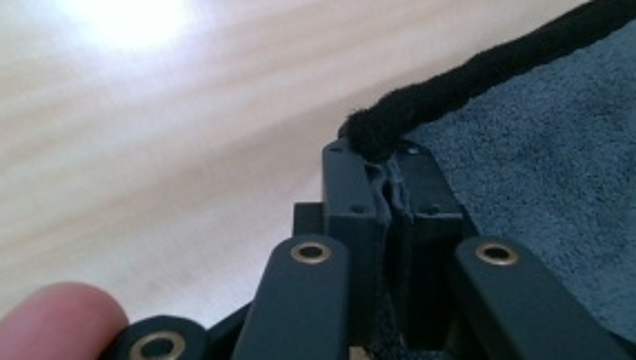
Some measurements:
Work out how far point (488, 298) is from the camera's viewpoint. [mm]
64 millimeters

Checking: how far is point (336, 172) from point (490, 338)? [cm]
4.5 centimeters

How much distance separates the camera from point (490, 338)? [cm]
6.2 centimeters

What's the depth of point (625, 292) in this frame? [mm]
164 millimeters

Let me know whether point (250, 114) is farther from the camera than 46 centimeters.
nope

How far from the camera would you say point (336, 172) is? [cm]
9.6 centimeters

